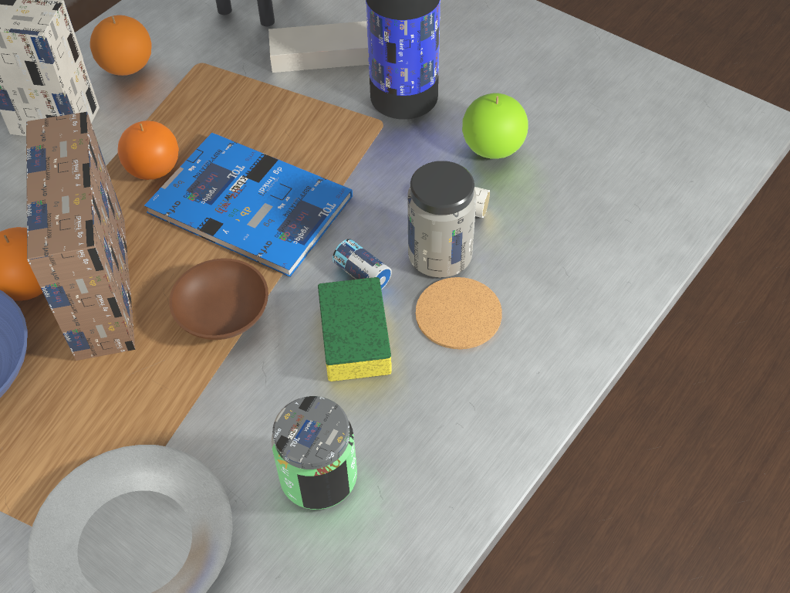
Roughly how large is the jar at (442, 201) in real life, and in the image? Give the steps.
True size ≈ 13.1 cm
Endpoints: (442, 160), (442, 276)
Size in the image = 276 - 160 = 116 px
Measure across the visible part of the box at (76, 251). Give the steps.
True size ≈ 25.4 cm
Endpoints: (65, 115), (85, 358)
Size in the image = √((85 - 65)² + (358 - 115)²) = 244 px
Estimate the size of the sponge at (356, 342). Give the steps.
True size ≈ 10.7 cm
Endpoints: (349, 280), (360, 376)
Size in the image = √((360 - 349)² + (376 - 280)²) = 97 px
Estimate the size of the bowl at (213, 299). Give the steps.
True size ≈ 10.5 cm
Endpoints: (169, 299), (267, 299)
Size in the image = 267 - 169 = 98 px
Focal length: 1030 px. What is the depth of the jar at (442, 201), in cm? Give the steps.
Depth = focal length · true size / size in the image = 1030 · 13.1 / 116 = 116.3 cm
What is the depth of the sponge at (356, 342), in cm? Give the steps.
Depth = focal length · true size / size in the image = 1030 · 10.7 / 97 = 113.6 cm
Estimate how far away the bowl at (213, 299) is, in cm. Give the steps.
Depth = focal length · true size / size in the image = 1030 · 10.5 / 98 = 110.4 cm
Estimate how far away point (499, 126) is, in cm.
120.5
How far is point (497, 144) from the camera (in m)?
1.214
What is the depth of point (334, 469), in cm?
92.9
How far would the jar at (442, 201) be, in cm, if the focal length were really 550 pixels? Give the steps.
Depth = focal length · true size / size in the image = 550 · 13.1 / 116 = 62.1 cm
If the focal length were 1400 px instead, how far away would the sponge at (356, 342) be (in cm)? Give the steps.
Depth = focal length · true size / size in the image = 1400 · 10.7 / 97 = 154.4 cm
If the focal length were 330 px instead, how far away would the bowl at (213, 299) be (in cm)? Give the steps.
Depth = focal length · true size / size in the image = 330 · 10.5 / 98 = 35.4 cm
